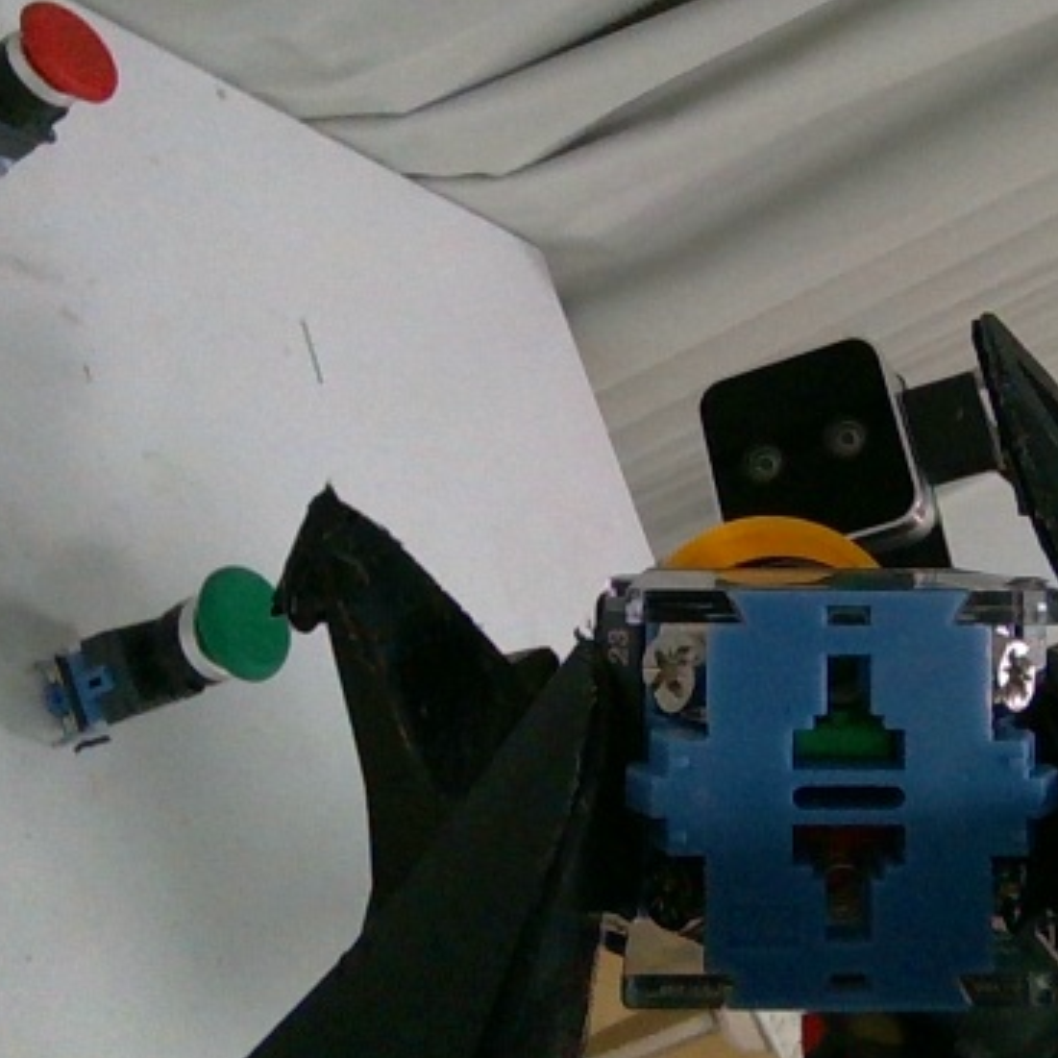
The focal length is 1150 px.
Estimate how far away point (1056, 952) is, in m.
0.08
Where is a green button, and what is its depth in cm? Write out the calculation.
Pixel: (243, 635)
Edge pixels: (243, 569), (243, 678)
Size in the image = 678 − 569 = 109 px
Physical size ≈ 3.5 cm
Depth = focal length × physical size / size in the image = 1150 × 3.5 / 109 = 36.9 cm
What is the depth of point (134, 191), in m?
0.52
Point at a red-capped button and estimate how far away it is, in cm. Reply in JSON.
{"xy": [61, 44], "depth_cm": 39.6}
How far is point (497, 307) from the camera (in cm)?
84.0
